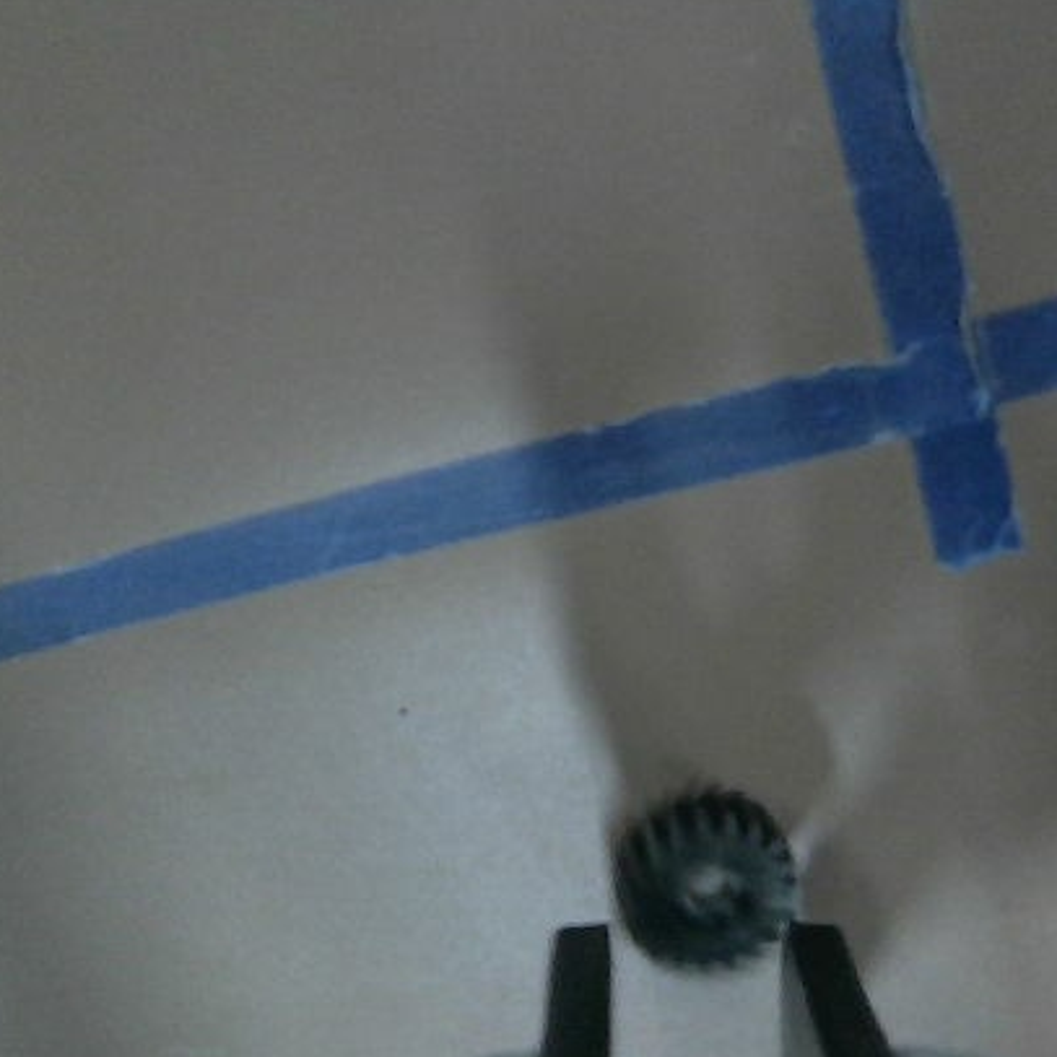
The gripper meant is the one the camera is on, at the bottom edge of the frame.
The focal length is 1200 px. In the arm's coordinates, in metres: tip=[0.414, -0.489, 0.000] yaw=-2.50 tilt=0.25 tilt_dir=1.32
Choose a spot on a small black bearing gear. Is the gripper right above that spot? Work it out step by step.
Small black bearing gear: pixel (702, 884)
Where the gripper would land: (704, 996)
Offset right in the picture ≈ 0.001 m
Offset up in the picture ≈ 0.019 m
Picture right, in the arm's axes = (cos(yaw), sin(yaw)) = (cos(-2.50), sin(-2.50)) = (-0.801, -0.598)
Picture up, in the arm's axes = (-sin(yaw), cos(yaw)) = (0.598, -0.801)
Move = offset right * picture right + offset up * picture up = 0.001 * (-0.801, -0.598) + 0.019 * (0.598, -0.801) = (0.011, -0.016) m
New position = tip + move = (0.414, -0.489) + (0.011, -0.016) = (0.425, -0.505) m
Length of the move = sqrt(0.011^2 + (-0.016)^2) = 0.019 m
Lined up (within 0.02 m)? 0.019 < 0.02, so yes
